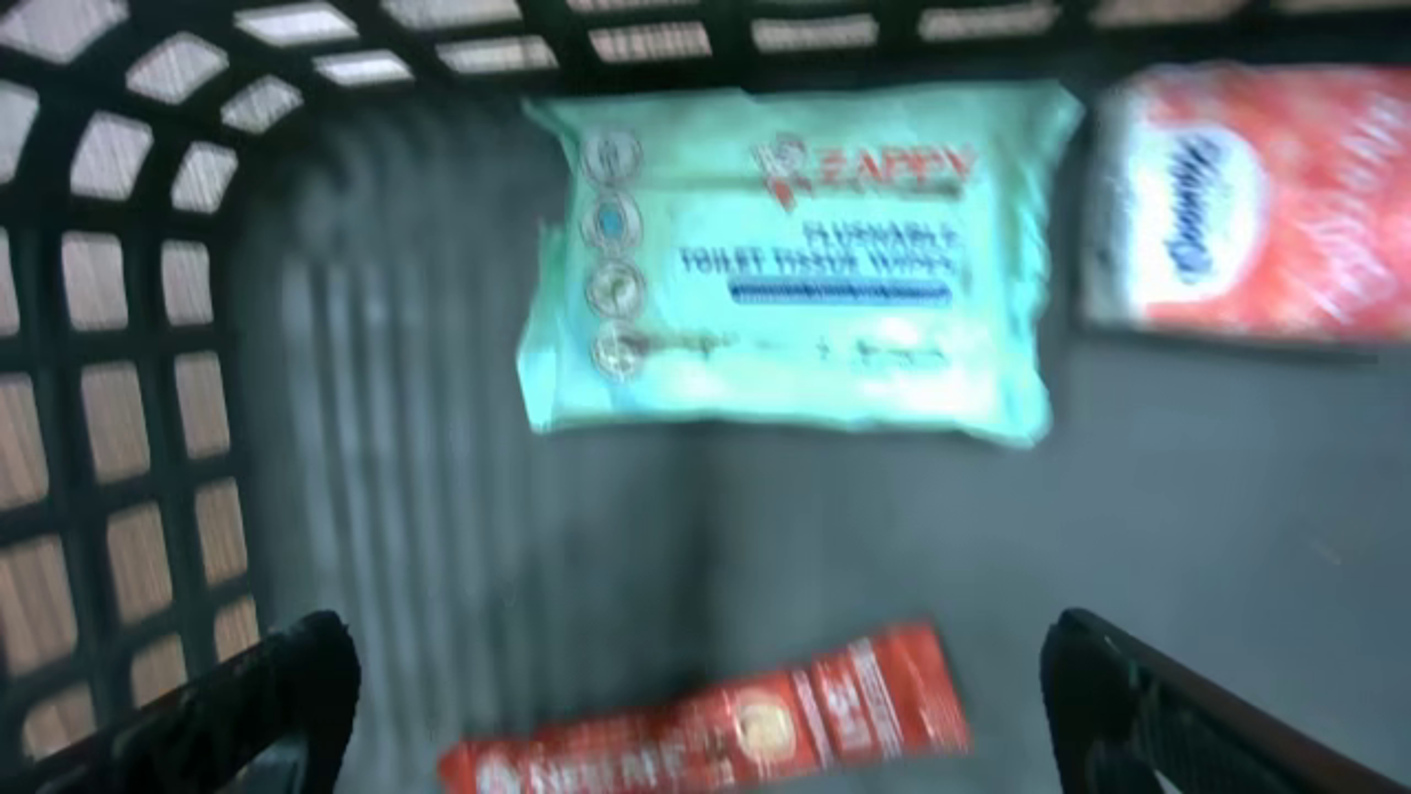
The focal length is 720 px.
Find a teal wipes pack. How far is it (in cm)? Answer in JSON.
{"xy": [783, 252], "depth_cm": 16.2}
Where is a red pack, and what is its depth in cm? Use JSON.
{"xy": [1246, 199], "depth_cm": 14.7}
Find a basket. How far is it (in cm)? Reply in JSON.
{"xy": [111, 331], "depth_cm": 17.4}
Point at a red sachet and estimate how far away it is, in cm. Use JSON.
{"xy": [730, 717], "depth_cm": 19.9}
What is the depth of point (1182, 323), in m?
0.153
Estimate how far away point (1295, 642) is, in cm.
17.8
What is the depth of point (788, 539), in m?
0.195
